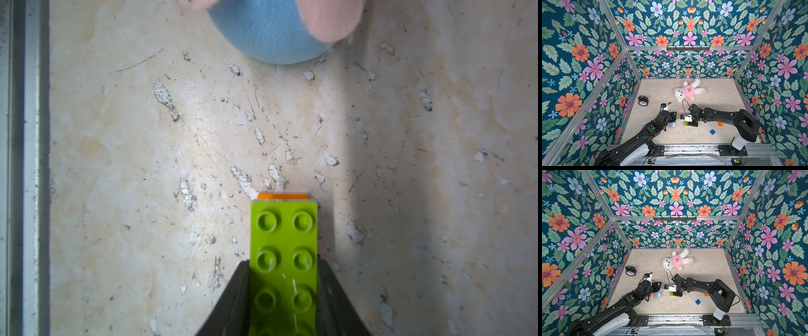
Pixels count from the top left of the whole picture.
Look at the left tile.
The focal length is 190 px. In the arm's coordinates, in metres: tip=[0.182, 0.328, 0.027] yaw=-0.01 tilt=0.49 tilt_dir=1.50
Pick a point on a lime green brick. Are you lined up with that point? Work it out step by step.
Lime green brick: pixel (284, 227)
Spot straight below the gripper: (278, 271)
Offset right in the image ~ 0.002 m
Offset up in the image ~ 0.026 m
Image right, in the arm's axes = (cos(yaw), sin(yaw)) = (cos(-0.01), sin(-0.01)) = (1.000, -0.010)
Image up, in the arm's axes = (-sin(yaw), cos(yaw)) = (0.010, 1.000)
Move = offset right * image right + offset up * image up = 0.002 * (1.000, -0.010) + 0.026 * (0.010, 1.000) = (0.002, 0.026) m
Goal = tip + move = (0.182, 0.328) + (0.002, 0.026) = (0.184, 0.354) m
Length of the move = sqrt(0.002**2 + 0.026**2) = 0.026 m
Lined up (within 0.02 m)? 0.026 >= 0.02, so no
